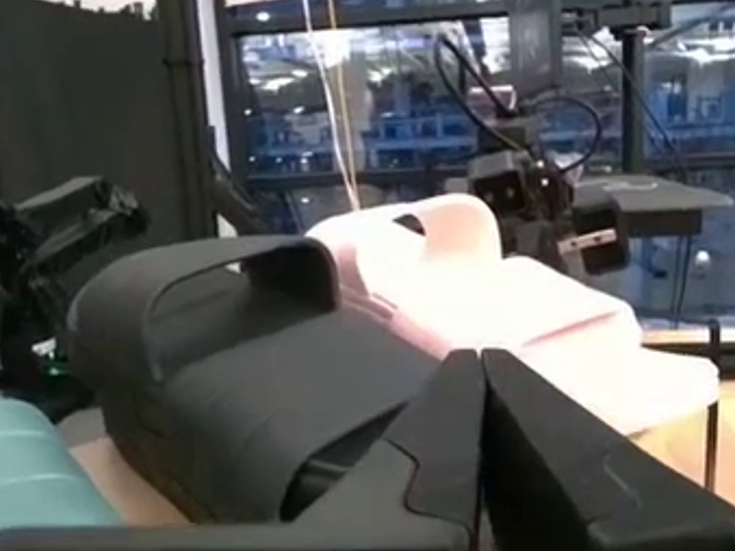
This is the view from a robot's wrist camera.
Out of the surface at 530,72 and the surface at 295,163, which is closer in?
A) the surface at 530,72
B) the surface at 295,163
A
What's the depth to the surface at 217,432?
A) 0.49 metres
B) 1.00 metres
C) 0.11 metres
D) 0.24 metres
D
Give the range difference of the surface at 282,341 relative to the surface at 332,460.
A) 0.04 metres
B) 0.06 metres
B
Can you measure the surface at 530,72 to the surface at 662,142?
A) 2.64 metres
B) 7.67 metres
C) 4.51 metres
A
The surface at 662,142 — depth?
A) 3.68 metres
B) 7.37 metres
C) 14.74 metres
A
